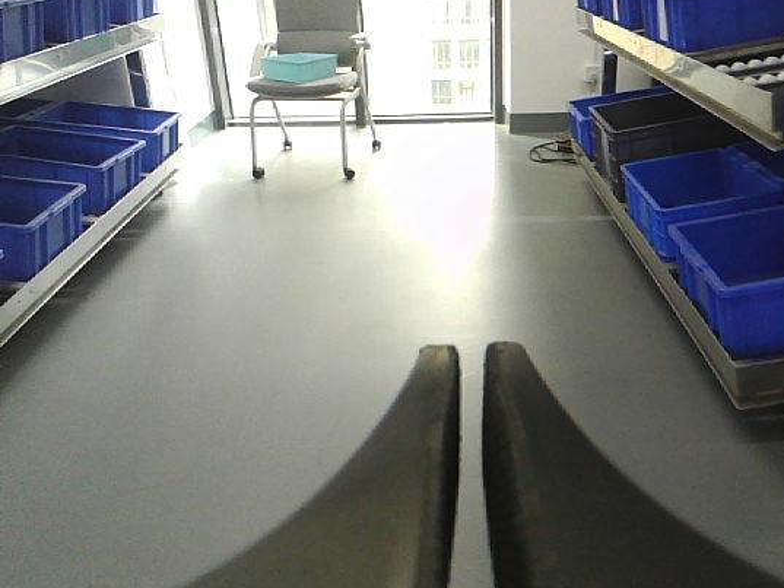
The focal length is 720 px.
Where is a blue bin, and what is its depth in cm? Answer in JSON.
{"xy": [702, 183], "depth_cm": 217.4}
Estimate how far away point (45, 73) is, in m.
2.030
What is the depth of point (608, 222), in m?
2.751
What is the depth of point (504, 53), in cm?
413.7
